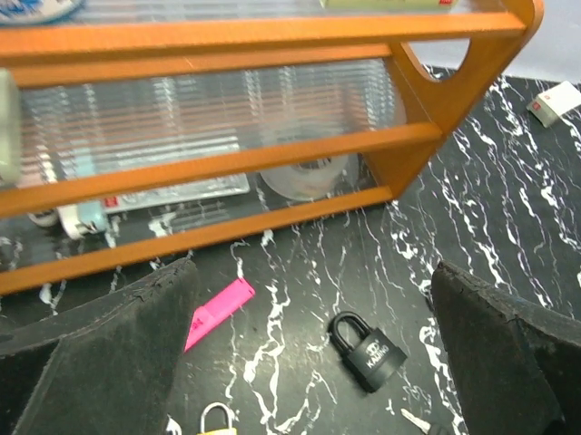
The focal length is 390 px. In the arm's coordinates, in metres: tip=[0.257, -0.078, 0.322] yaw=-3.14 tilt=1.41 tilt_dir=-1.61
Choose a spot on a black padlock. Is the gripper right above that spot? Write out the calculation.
Black padlock: pixel (367, 350)
Spot straight below the gripper: (241, 380)
Offset right in the image ~ 0.131 m
Offset up in the image ~ 0.033 m
Image right, in the arm's axes = (cos(yaw), sin(yaw)) = (cos(-3.14), sin(-3.14)) = (-1.000, -0.002)
Image up, in the arm's axes = (-sin(yaw), cos(yaw)) = (0.002, -1.000)
Move = offset right * image right + offset up * image up = 0.131 * (-1.000, -0.002) + 0.033 * (0.002, -1.000) = (-0.131, -0.033) m
New position = tip + move = (0.257, -0.078) + (-0.131, -0.033) = (0.126, -0.111) m
Distance to move = sqrt((-0.131)**2 + (-0.033)**2) = 0.135 m
Lined up (within 0.02 m)? 0.135 >= 0.02, so no
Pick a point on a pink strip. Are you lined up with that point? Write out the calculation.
Pink strip: pixel (218, 312)
Spot straight below the gripper: (241, 380)
Offset right in the image ~ -0.032 m
Offset up in the image ~ 0.068 m
Image right, in the arm's axes = (cos(yaw), sin(yaw)) = (cos(-3.14), sin(-3.14)) = (-1.000, -0.002)
Image up, in the arm's axes = (-sin(yaw), cos(yaw)) = (0.002, -1.000)
Move = offset right * image right + offset up * image up = -0.032 * (-1.000, -0.002) + 0.068 * (0.002, -1.000) = (0.032, -0.068) m
New position = tip + move = (0.257, -0.078) + (0.032, -0.068) = (0.289, -0.146) m
Distance to move = sqrt(0.032**2 + (-0.068)**2) = 0.075 m
Lined up (within 0.02 m)? 0.075 >= 0.02, so no
